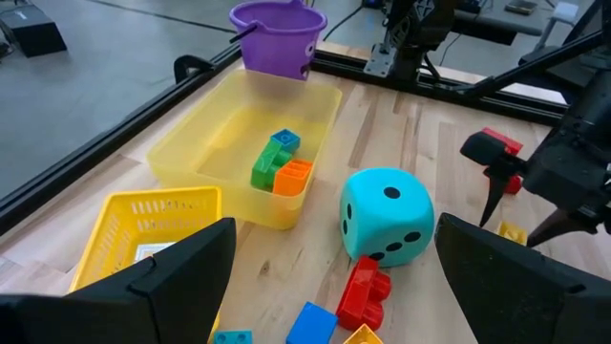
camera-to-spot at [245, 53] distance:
53.6 centimetres
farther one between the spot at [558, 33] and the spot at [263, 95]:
the spot at [558, 33]
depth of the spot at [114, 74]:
247.2 centimetres
